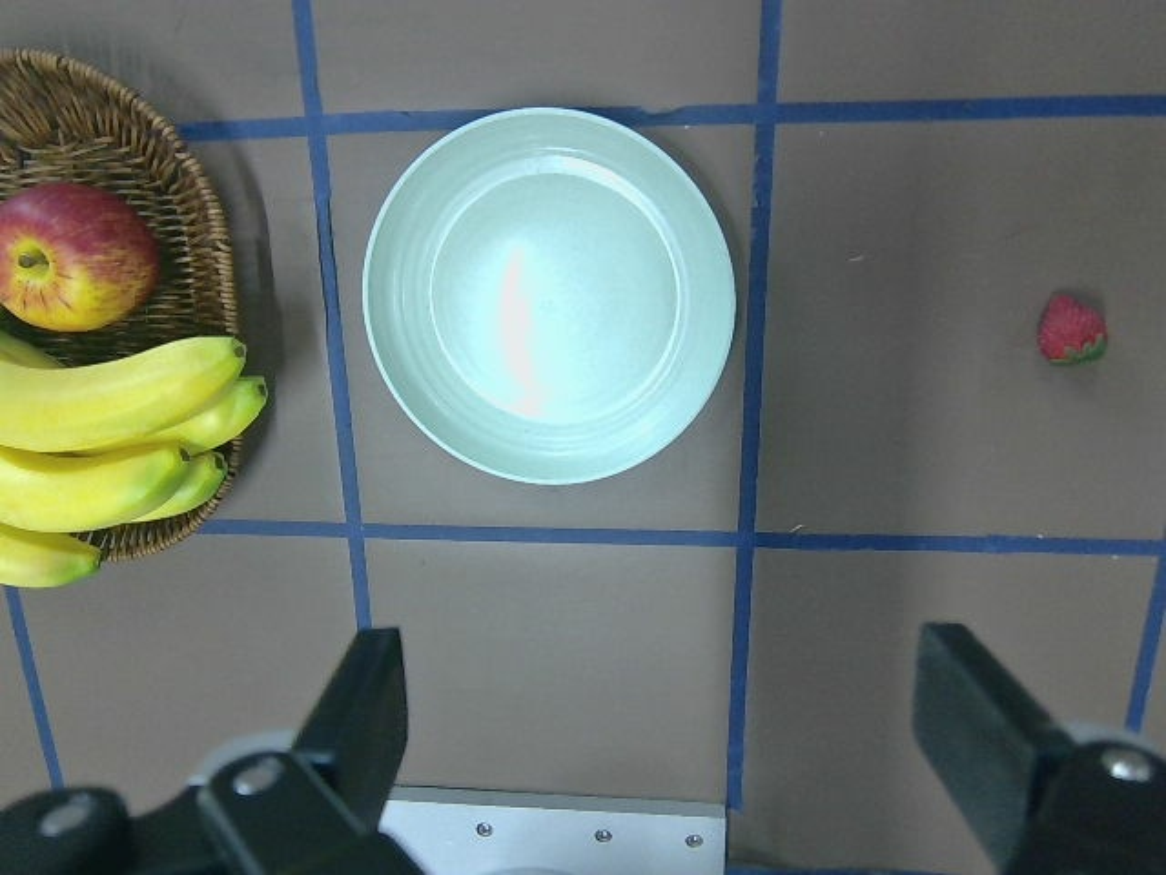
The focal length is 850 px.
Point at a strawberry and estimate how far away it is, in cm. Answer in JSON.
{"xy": [1070, 336], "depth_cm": 43.0}
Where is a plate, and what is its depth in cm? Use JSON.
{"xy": [552, 299], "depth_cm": 46.8}
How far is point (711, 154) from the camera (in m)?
0.44
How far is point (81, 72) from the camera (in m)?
0.43
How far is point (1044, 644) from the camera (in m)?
0.51
